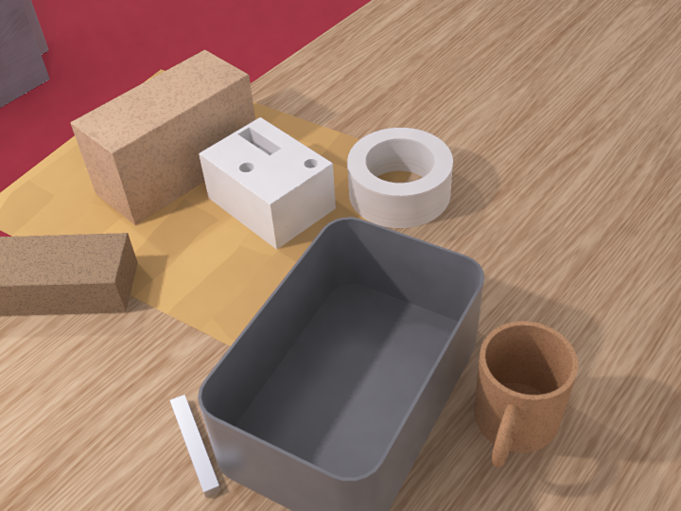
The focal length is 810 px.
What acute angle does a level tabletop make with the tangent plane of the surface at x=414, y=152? 90 degrees
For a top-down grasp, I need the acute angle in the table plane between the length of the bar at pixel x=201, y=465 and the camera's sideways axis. 66 degrees
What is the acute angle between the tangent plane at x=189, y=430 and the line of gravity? 90 degrees
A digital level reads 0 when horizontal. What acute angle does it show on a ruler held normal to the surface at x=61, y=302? 0 degrees
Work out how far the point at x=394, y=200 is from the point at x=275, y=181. 5 in
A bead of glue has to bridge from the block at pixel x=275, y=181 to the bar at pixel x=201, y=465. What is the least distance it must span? 8 in
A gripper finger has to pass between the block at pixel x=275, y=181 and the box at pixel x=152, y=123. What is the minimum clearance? 1 in
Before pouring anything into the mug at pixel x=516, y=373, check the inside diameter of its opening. 3 in
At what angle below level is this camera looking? 46 degrees
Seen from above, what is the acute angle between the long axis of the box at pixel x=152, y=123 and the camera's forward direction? 47 degrees
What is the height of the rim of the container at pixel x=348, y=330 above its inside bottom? 4 in
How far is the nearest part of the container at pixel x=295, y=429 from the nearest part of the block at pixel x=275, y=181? 3 in
